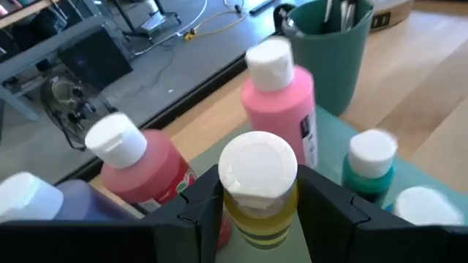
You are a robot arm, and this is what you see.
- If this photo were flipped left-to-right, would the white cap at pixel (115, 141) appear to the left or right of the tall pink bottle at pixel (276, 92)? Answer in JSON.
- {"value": "right"}
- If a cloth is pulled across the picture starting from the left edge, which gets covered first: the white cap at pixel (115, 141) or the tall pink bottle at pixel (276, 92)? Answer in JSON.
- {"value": "the white cap"}
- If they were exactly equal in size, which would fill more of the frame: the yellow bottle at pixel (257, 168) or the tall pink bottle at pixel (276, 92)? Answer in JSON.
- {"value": "the yellow bottle"}
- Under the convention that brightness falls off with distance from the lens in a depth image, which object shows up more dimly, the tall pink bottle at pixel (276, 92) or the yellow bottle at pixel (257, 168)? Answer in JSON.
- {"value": "the tall pink bottle"}
